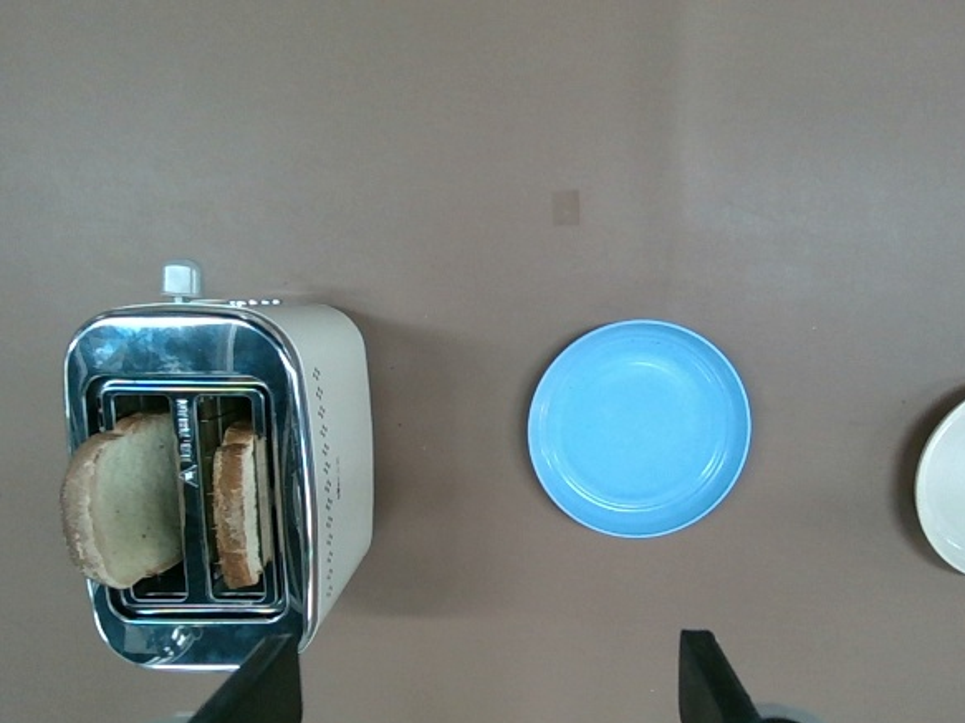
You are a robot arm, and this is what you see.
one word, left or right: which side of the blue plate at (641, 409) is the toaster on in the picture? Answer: left
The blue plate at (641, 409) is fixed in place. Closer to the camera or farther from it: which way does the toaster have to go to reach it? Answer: farther
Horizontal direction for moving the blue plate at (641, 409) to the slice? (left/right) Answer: left
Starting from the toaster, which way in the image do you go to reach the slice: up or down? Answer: down
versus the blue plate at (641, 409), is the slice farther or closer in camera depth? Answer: closer
